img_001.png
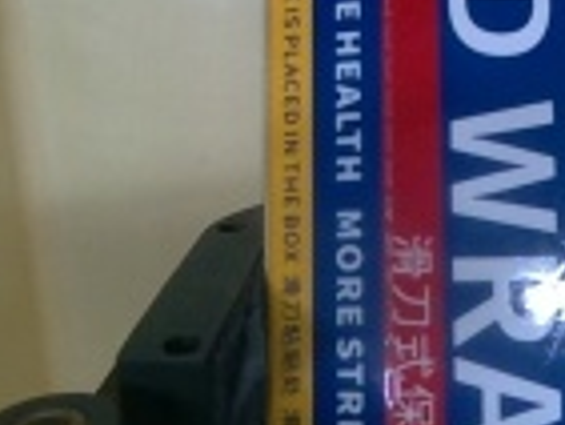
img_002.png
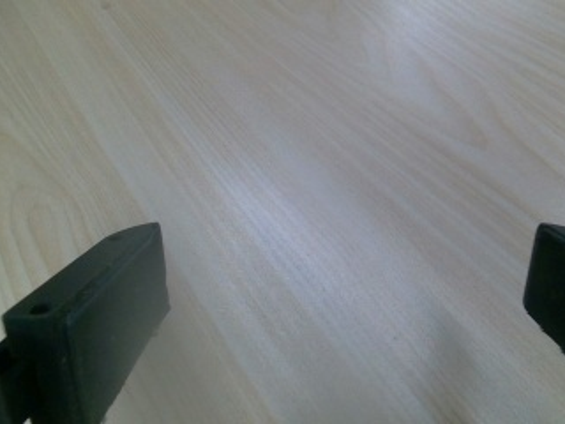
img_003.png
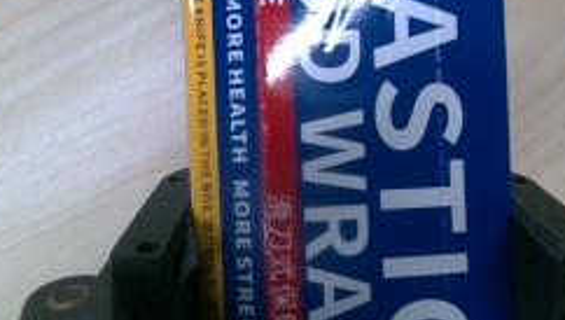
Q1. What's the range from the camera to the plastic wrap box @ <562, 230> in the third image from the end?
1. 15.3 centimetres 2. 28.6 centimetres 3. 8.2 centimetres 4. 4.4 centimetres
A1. 3

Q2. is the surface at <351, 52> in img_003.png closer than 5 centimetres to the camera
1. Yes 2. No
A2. 2

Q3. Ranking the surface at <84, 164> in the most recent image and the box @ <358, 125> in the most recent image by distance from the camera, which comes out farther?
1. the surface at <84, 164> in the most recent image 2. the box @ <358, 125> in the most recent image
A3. 1

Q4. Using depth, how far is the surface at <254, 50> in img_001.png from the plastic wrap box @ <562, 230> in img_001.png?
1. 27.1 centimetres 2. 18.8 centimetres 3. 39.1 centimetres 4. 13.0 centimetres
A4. 2

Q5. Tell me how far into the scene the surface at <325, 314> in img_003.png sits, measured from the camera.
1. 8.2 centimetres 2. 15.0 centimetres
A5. 1

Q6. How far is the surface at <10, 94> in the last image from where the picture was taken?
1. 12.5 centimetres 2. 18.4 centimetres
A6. 1

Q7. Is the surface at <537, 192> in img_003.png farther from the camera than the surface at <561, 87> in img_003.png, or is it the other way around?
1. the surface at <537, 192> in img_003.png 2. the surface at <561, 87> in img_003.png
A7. 2

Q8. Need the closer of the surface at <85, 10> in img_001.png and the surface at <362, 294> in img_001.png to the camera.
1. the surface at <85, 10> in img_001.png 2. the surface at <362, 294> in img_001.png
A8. 2

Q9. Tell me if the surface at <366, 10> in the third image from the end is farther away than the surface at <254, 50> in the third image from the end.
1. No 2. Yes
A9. 1

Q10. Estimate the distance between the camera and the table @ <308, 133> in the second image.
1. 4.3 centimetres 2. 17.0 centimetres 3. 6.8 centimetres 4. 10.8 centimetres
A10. 2

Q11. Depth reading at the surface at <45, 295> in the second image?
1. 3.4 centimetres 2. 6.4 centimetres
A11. 2

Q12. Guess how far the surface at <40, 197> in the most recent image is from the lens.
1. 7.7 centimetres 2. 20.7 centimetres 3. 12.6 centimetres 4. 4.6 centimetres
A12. 3

